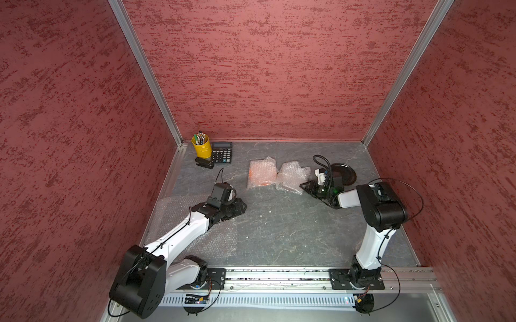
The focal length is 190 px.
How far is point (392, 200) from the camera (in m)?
0.55
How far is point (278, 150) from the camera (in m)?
1.19
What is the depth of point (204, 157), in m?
1.13
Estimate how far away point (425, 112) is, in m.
0.81
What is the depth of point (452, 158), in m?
0.70
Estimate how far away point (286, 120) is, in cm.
113.1
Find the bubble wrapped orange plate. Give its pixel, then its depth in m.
(262, 175), 1.024 m
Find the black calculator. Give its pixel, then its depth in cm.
(221, 152), 114.3 cm
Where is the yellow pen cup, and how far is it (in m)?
(201, 143), 1.052 m
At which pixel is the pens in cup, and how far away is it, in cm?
(200, 139), 101.2 cm
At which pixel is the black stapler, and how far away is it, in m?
(205, 163), 1.088 m
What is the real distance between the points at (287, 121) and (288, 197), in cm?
44.8
